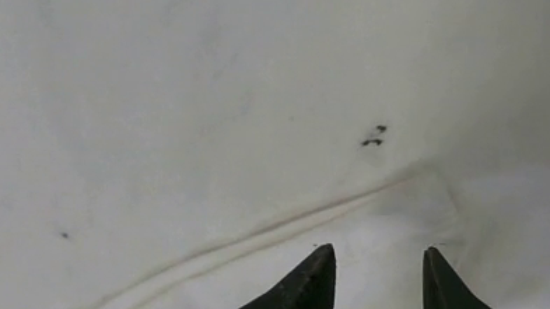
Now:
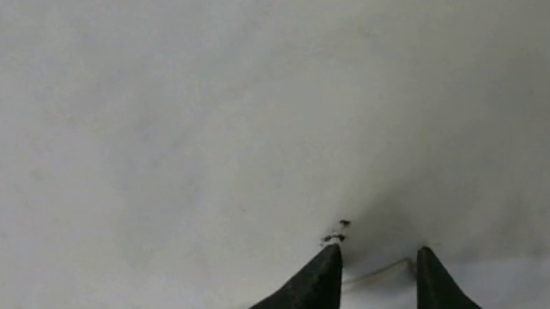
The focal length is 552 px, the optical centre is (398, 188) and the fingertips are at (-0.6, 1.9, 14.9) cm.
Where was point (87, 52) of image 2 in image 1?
out of view
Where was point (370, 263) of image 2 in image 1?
[402, 166]
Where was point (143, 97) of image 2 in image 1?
[210, 12]
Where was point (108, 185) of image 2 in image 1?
[176, 97]
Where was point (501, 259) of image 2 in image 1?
[519, 167]
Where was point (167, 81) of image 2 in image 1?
out of view
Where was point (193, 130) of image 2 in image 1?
[251, 43]
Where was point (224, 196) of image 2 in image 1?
[275, 105]
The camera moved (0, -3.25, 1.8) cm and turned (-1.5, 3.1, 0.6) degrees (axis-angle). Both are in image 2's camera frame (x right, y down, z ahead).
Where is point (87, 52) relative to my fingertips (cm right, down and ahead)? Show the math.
Match in image 1: out of view, so can't triangulate
Estimated depth ≈ 13.8 cm
Right of the camera ≈ -7.9 cm
Down from the camera ≈ -3.5 cm
From the fingertips = (right, down, depth) − fingertips = (-7.9, -3.5, 13.8) − (-0.6, 1.9, 14.9) = (-7.3, -5.4, -1.1) cm
Between the fingers? no
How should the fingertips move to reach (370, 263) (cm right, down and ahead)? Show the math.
Match in image 1: (402, 166)
Lens distortion: small
Without the rotation = (402, 166) rotated by (1.5, -3.1, -0.6) degrees = (372, 152)
Parallax in y = 152 − 263 = -111 px
Pixels from centre = 152 − 188 = -36 px
Depth = (focal length × move down − pixels from centre × move ahead) / parallax = (552 × (-3.25) − (-36) × 1.8) / (-111) = (-1794 − (-64.8)) / (-111) = -1729.2 / (-111) = 15.6 cm
Right of the camera = (x − centre x) × depth / focal length = (370 − 398) × 15.6 / 552 = -0.8 cm
Down from the camera = (y − centre y) × depth / focal length = (263 − 188) × 15.6 / 552 = 2.1 cm
From the fingertips = (right, down, depth) − fingertips = (-0.8, 2.1, 15.6) − (-0.6, 1.9, 14.9) = (-0.2, 0.2, 0.7) cm
Between the fingers? yes
